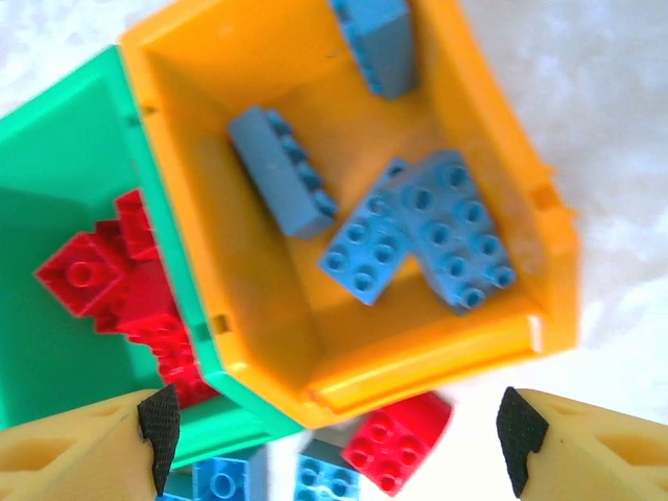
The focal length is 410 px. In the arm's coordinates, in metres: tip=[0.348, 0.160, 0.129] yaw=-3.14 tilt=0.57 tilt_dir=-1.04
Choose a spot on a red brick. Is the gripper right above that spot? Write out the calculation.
Red brick: at (398, 439)
Spot straight below the gripper: (394, 348)
Offset right in the image ≈ -0.002 m
Offset up in the image ≈ -0.047 m
Image right, in the arm's axes = (cos(yaw), sin(yaw)) = (cos(-3.14), sin(-3.14)) = (-1.000, -0.002)
Image up, in the arm's axes = (-sin(yaw), cos(yaw)) = (0.002, -1.000)
Move = offset right × image right + offset up × image up = -0.002 × (-1.000, -0.002) + (-0.047) × (0.002, -1.000) = (0.002, 0.047) m
New position = tip + move = (0.348, 0.160) + (0.002, 0.047) = (0.350, 0.207) m
Length of the move = √(0.002² + 0.047²) = 0.047 m
Lined up (within 0.02 m)? 0.047 ≥ 0.02, so no
